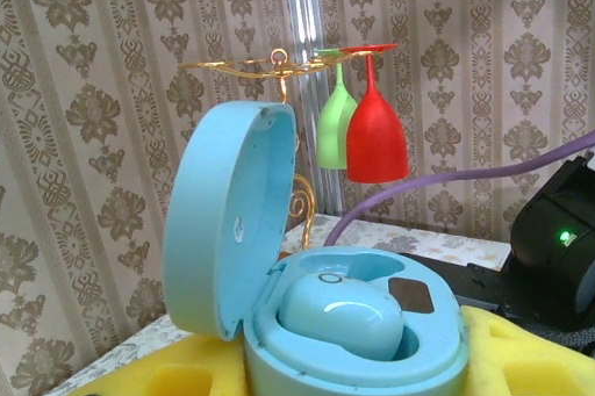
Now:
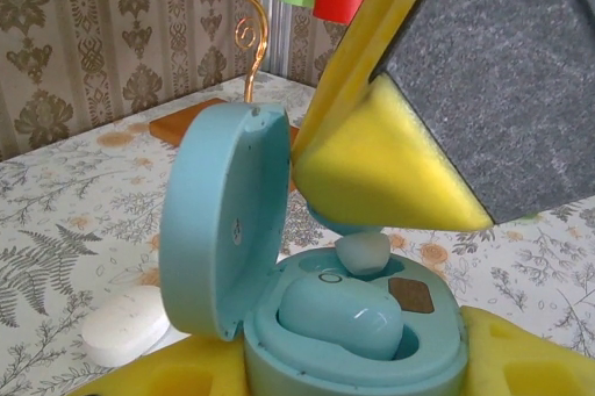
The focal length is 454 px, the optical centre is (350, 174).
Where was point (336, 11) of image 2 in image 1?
[365, 171]
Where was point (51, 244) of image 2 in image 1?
out of view
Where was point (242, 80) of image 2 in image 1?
[302, 227]
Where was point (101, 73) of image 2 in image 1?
hidden
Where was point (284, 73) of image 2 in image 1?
[339, 208]
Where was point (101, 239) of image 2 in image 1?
out of view
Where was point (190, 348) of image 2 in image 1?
on the gripper
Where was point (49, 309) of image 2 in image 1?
out of view
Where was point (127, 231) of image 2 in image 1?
out of view
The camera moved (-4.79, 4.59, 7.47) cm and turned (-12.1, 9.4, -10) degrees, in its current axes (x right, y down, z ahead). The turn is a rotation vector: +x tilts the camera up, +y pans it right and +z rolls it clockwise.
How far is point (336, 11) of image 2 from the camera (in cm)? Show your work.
Same point in image 1: (365, 171)
Lens distortion: small
Without the rotation = (365, 171) rotated by (12.1, -9.4, 10) degrees = (299, 70)
Shift in y = 70 - 11 = 59 px
Pixels from centre = 70 - 174 = -104 px
Depth = (focal length * move down - pixels from centre * move ahead) / shift = (454 * 4.59 - (-104) * 7.47) / 59 = (2083.86 - (-776.88)) / 59 = 2860.74 / 59 = 48.5 cm
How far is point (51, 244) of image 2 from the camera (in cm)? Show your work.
Same point in image 1: out of view, so can't triangulate
Estimated depth ~ 38.6 cm
